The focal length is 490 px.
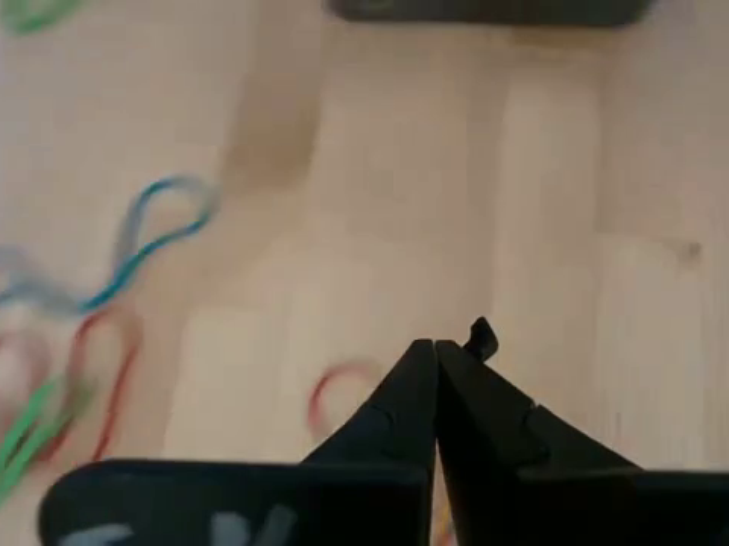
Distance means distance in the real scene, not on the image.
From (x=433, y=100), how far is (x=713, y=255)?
150 mm

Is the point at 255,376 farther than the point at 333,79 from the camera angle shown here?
No

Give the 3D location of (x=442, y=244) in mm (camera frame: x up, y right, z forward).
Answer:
(13, 37, 231)

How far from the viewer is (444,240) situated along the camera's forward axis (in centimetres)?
23.2

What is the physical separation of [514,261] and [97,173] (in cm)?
21.3

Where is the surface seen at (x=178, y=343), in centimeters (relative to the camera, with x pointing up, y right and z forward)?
(-3.3, -8.7, 23.0)

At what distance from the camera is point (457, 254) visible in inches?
9.04

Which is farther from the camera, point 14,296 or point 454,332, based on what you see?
point 14,296

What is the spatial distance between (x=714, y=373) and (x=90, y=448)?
0.912 ft

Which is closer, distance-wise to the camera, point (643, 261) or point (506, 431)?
point (506, 431)

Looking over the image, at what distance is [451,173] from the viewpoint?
239 millimetres

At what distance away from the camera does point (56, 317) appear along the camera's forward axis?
23.8 centimetres

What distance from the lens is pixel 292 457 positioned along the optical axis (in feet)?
0.702

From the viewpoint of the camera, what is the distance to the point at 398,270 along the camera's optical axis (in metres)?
0.230

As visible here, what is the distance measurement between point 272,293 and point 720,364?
20.2 cm

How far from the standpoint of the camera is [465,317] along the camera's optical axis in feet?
0.730

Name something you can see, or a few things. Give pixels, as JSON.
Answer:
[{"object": "blue band", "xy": [108, 290]}]

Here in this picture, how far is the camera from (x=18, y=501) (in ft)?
0.715
